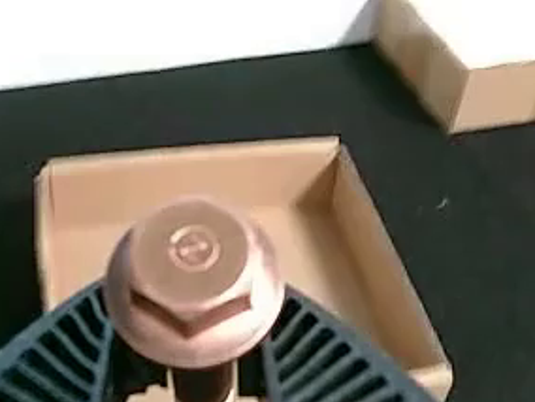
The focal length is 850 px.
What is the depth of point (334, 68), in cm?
56.3
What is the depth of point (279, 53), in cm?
56.6
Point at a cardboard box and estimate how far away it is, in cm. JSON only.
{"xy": [534, 89], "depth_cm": 51.7}
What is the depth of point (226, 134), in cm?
49.7
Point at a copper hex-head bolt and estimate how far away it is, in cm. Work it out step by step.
Position in the image: (194, 287)
Endpoints: (146, 356), (278, 272)
Size in pixels = √((278 - 146)² + (356 - 272)²) = 156 px
Real size ≈ 1.9 cm
Distance from the camera = focal length × real size / size in pixels = 850 × 1.9 / 156 = 10.4 cm
